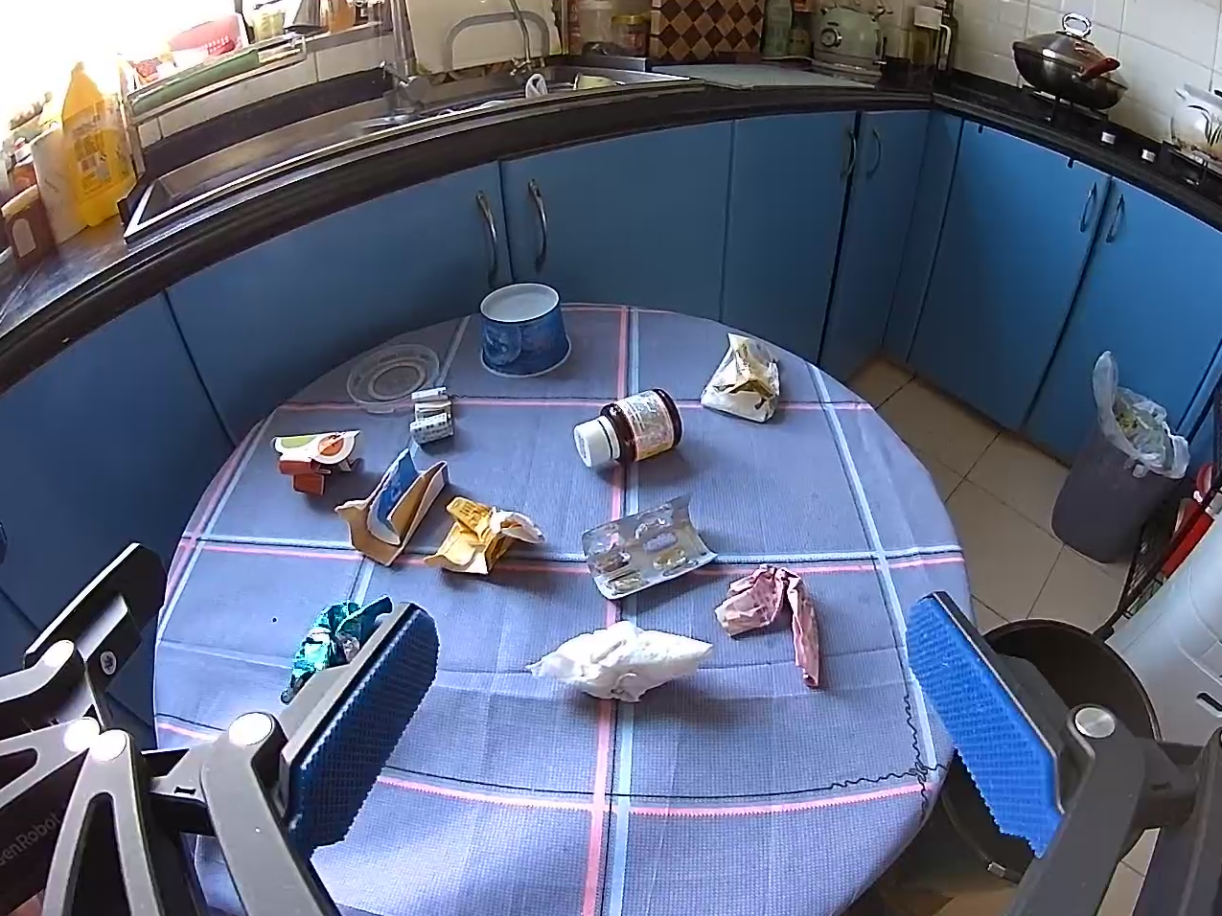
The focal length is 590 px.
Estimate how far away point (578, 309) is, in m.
0.589
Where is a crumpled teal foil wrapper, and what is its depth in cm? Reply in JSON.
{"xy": [334, 637], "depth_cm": 27.8}
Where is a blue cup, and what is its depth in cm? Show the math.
Position in the image: (524, 332)
Endpoints: (479, 330), (565, 330)
Apparent size = 565 − 479 = 86 px
Physical size ≈ 7.6 cm
Distance = focal length × physical size / apparent size = 590 × 7.6 / 86 = 52.1 cm
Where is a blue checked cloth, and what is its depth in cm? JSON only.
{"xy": [675, 837], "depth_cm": 23.3}
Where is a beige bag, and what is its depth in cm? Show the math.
Position in the image: (745, 377)
Endpoints: (717, 368), (780, 391)
Apparent size = √((780 − 717)² + (391 − 368)²) = 67 px
Physical size ≈ 5.5 cm
Distance = focal length × physical size / apparent size = 590 × 5.5 / 67 = 48.4 cm
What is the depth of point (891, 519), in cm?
38.9
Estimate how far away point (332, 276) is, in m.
0.494
